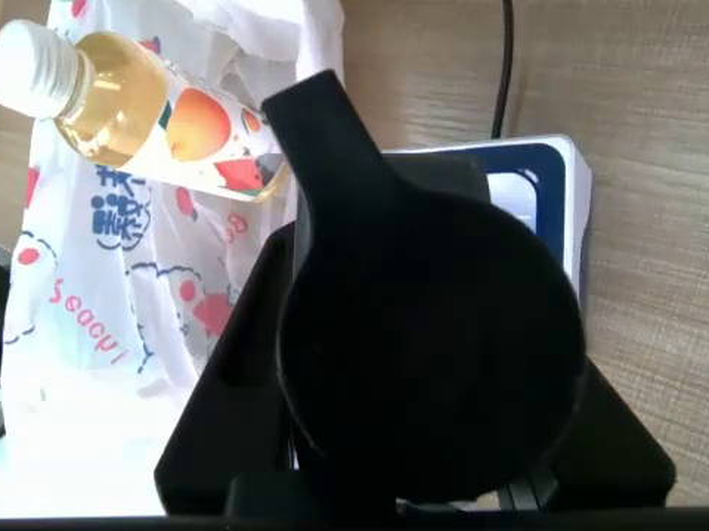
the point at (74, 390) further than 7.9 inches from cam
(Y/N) Y
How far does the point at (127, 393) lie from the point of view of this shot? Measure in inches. 13.2 inches
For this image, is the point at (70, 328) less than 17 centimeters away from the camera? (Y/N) N
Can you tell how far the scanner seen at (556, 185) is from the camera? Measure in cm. 20.3 centimeters
